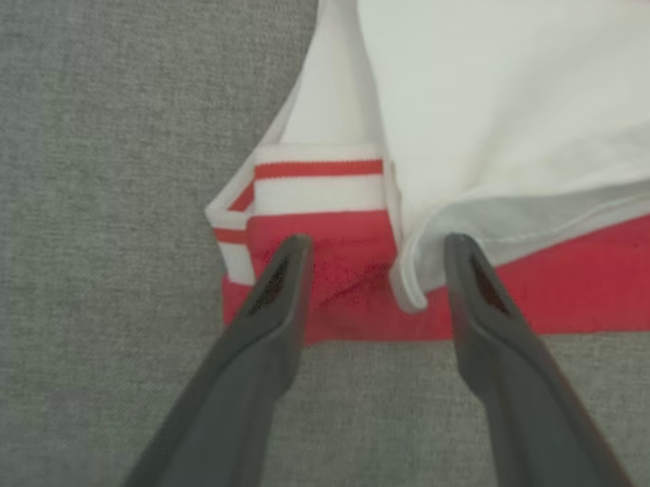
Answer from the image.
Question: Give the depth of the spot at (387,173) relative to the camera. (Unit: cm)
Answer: 11.0 cm

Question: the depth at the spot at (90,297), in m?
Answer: 0.130 m

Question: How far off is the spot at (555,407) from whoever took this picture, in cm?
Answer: 6.8 cm

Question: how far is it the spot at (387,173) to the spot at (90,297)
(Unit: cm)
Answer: 8.3 cm

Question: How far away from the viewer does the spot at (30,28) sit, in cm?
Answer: 13.2 cm

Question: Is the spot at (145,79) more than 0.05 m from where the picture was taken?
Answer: yes

